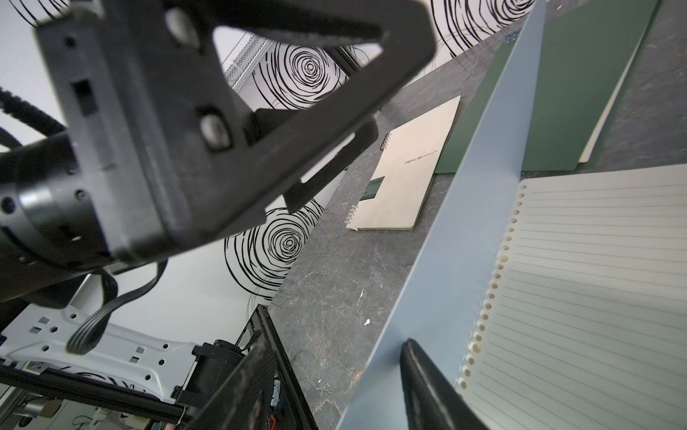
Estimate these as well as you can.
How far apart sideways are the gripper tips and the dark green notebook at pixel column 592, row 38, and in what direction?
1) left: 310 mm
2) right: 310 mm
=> 2
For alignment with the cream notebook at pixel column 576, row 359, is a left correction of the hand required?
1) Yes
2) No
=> 2
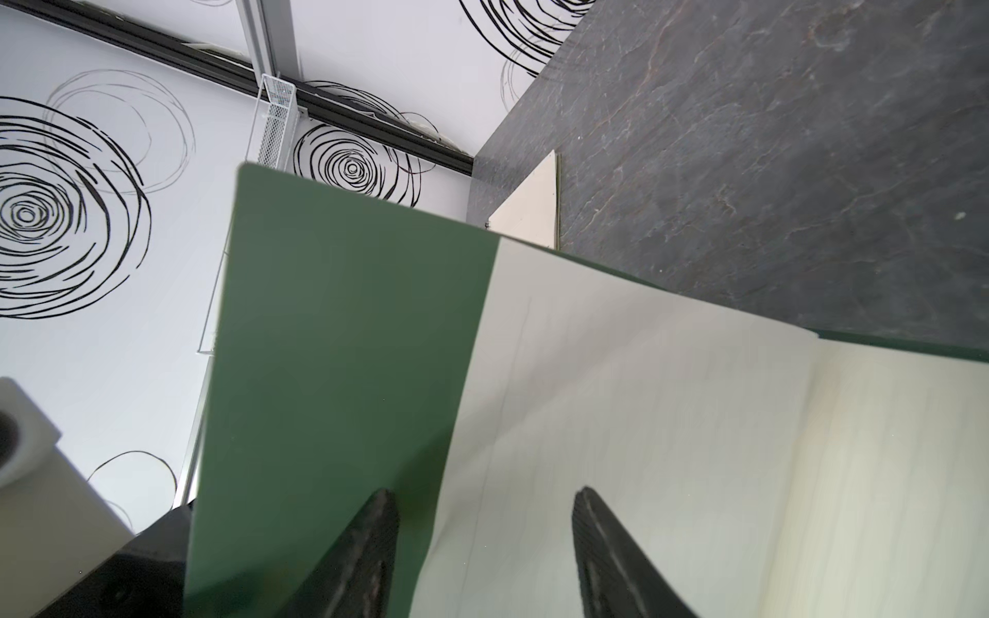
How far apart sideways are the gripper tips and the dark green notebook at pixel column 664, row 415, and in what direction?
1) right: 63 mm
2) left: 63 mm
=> 1
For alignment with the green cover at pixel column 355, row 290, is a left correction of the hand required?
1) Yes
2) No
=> 1
